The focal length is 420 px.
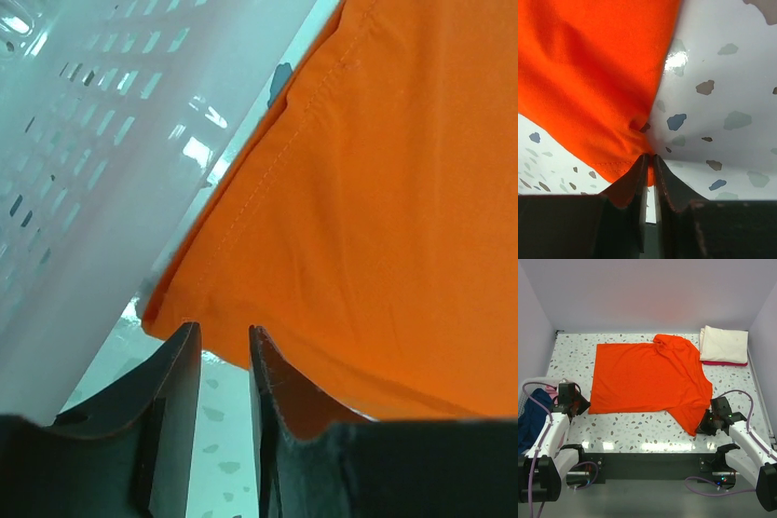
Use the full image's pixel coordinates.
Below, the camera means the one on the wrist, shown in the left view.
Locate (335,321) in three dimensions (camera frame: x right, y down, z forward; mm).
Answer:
(42, 35, 232)

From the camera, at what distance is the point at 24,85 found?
0.473 feet

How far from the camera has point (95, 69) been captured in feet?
0.404

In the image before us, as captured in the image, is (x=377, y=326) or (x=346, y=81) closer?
(x=346, y=81)

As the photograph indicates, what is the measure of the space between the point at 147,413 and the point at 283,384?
0.030 meters

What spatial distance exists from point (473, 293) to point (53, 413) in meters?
0.260

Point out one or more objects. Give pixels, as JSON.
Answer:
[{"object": "basket", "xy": [24, 194]}]

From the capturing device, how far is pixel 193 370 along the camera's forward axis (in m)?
0.140

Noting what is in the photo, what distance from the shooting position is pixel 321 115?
195 millimetres

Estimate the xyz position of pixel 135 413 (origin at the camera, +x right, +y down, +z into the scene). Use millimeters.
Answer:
(-21, 27, 72)

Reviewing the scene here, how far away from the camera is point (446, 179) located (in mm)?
239

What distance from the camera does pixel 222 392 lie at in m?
0.216

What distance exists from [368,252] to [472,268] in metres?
0.085

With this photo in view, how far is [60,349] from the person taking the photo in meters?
0.091

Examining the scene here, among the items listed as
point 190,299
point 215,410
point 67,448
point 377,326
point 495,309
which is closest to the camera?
point 67,448

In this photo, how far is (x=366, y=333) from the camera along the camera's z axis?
245mm

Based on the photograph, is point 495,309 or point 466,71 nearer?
point 466,71

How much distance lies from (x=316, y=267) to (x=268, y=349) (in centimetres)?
10.7
